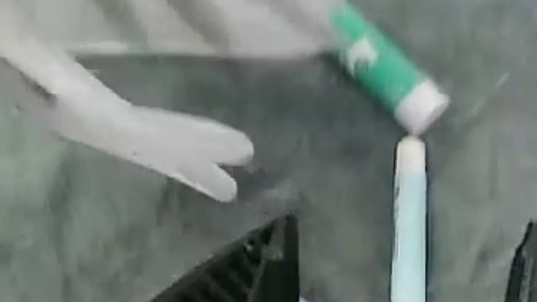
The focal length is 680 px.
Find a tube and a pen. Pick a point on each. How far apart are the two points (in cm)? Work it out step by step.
Tube: at (379, 65), depth ≈ 26.8 cm
Pen: at (409, 210), depth ≈ 25.5 cm
Difference across the image ≈ 5.6 cm
Depth difference = 26.8 - 25.5 = 1.3 cm
Total distance = √(difference across the image² + depth difference²) = √(5.6² + 1.3²) = 5.7 cm
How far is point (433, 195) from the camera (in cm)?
26.6
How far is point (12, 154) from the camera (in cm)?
27.0
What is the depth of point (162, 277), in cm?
25.1
